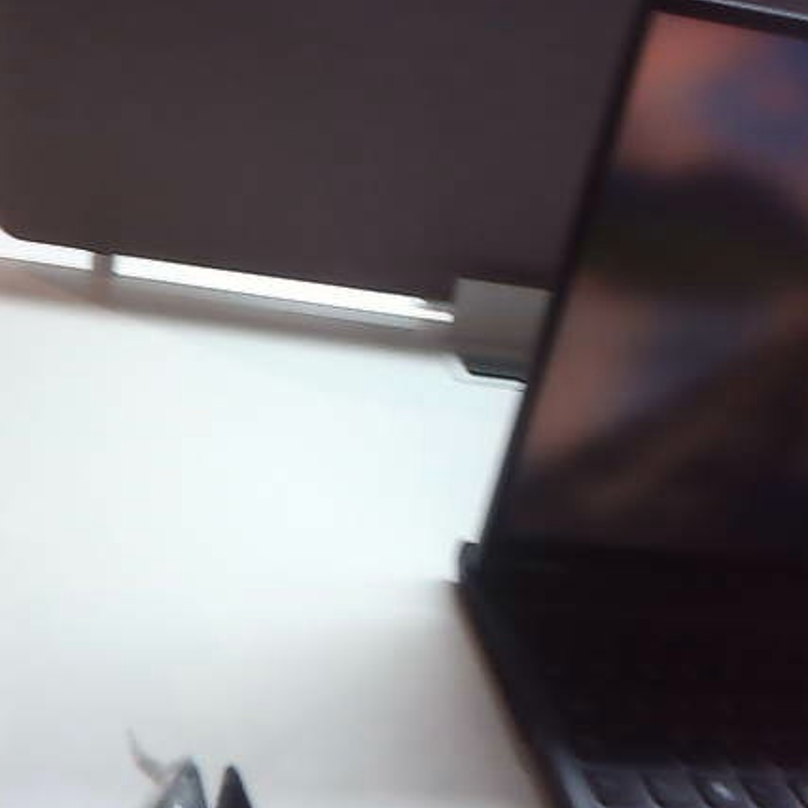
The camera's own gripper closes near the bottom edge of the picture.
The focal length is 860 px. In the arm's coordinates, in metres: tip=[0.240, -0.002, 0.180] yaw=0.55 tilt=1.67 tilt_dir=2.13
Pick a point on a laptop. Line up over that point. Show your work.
Laptop: pixel (670, 576)
Going straight down, the gripper lands: below the image
Gap right in the image ≈ 0.207 m
Gap up in the image ≈ 0.287 m
Image right, in the arm's axes = (cos(yaw), sin(yaw)) = (cos(0.55), sin(0.55)) = (0.853, 0.523)
Image up, in the arm's axes = (-sin(yaw), cos(yaw)) = (-0.523, 0.853)
Move = gap right × image right + gap up × image up = 0.207 × (0.853, 0.523) + 0.287 × (-0.523, 0.853) = (0.026, 0.353) m
Goal = tip + move = (0.240, -0.002) + (0.026, 0.353) = (0.266, 0.351) m
Distance to move = √(0.026² + 0.353²) = 0.354 m
Lined up before moving (within 0.02 m)? 0.354 ≥ 0.02, so no
